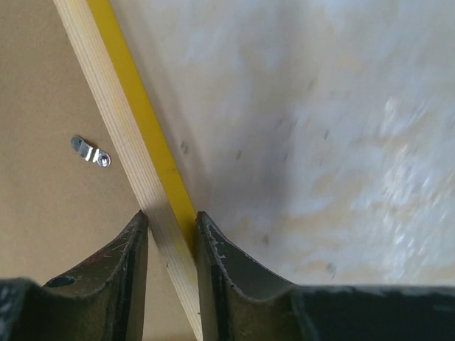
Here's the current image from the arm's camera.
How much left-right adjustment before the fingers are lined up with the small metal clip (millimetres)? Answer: left: 44 millimetres
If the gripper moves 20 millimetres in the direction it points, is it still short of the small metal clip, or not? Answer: yes
